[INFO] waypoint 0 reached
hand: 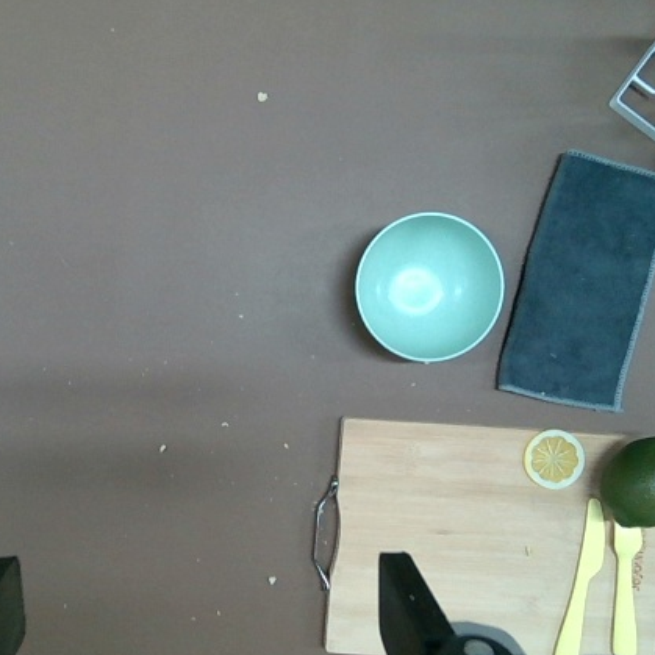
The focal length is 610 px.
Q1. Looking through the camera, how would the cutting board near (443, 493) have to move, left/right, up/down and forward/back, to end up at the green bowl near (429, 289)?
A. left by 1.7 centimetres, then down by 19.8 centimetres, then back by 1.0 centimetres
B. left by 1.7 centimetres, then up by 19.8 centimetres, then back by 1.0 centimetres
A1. B. left by 1.7 centimetres, then up by 19.8 centimetres, then back by 1.0 centimetres

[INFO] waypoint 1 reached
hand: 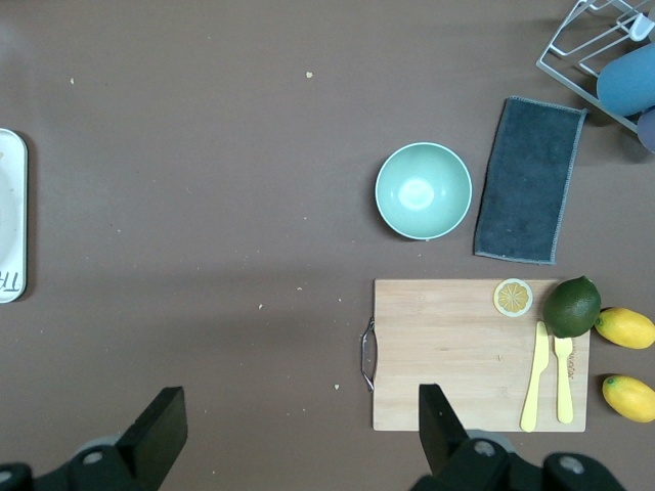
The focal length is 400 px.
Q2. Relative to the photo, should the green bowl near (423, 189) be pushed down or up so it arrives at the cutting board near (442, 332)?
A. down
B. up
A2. A. down

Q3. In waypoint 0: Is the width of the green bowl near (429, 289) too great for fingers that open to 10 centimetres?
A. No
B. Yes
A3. B. Yes

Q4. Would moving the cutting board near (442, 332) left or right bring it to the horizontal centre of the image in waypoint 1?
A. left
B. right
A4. A. left

